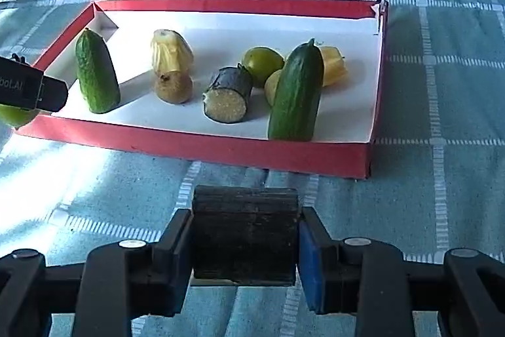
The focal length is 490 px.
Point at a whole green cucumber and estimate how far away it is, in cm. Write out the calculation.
Pixel: (293, 114)
Edges: (277, 86), (320, 95)
Size in the image = sqrt((320 - 277)^2 + (95 - 86)^2) = 44 px
Real size: about 3.1 cm
Depth = focal length * real size / size in the image = 490 * 3.1 / 44 = 34.5 cm
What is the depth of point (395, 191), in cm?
32.3
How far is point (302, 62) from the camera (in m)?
0.33
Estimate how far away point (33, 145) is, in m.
0.40
